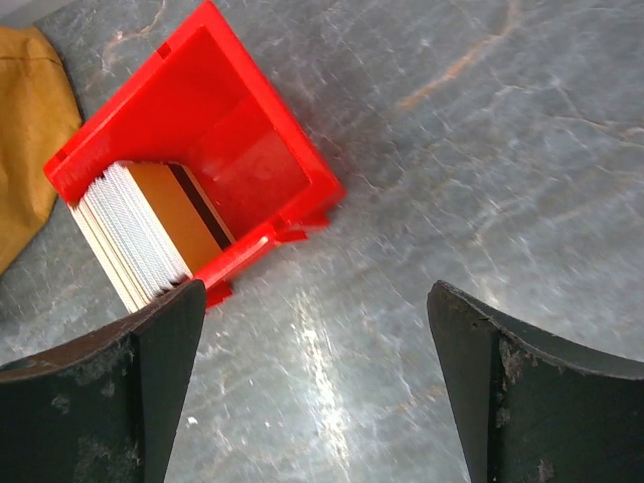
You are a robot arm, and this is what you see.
Distance from the surface at (109, 284) to the surface at (543, 28)? approximately 35.6 centimetres
Is the surface at (109, 284) less than 20 centimetres from the camera? (yes/no) no
Could you figure out which of the surface at (44, 109) and the surface at (565, 248) is farther away? the surface at (44, 109)
please estimate depth for the surface at (471, 78) approximately 23.8 centimetres
